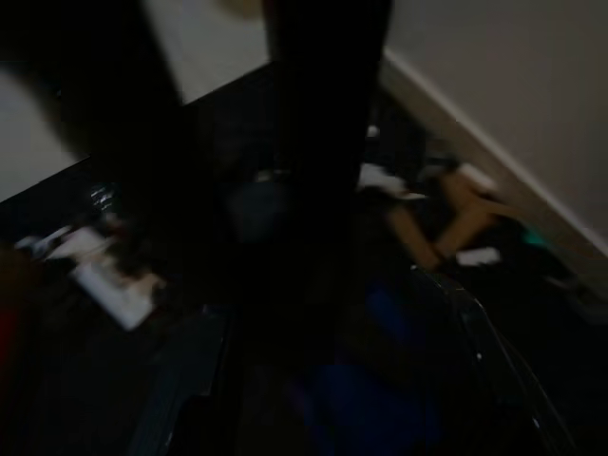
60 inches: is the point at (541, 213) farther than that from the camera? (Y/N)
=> N
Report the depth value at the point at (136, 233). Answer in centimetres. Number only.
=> 72.7
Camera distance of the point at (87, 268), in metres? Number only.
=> 0.729
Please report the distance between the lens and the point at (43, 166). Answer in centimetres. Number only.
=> 85.4
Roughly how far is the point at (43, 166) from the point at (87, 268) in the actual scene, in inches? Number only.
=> 12.1
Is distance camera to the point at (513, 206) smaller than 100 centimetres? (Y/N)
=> Y
